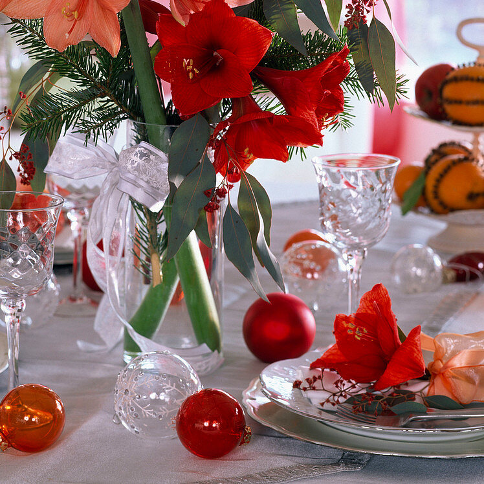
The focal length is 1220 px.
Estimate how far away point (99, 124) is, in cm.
126.6
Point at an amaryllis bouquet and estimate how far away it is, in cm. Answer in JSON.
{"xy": [190, 41], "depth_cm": 112.3}
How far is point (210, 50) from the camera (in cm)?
113.2
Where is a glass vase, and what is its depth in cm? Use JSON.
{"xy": [171, 283], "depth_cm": 125.3}
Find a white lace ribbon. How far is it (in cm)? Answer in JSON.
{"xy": [111, 222], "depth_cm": 123.5}
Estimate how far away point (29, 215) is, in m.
1.130
